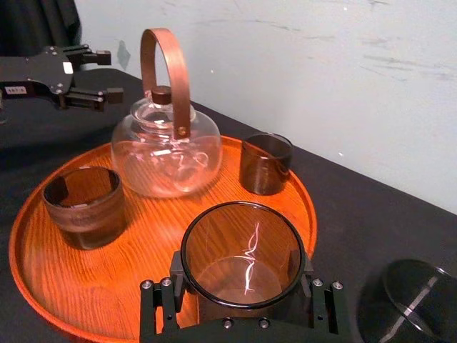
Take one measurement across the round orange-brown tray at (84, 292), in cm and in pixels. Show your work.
Actual size ≈ 25.6 cm
Opposite edges: (20, 291), (239, 184)
Size in the image = √((239 - 20)² + (291 - 184)²) = 244 px
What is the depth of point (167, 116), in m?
0.328
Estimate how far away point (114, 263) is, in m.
0.274
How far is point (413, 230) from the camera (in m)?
0.333
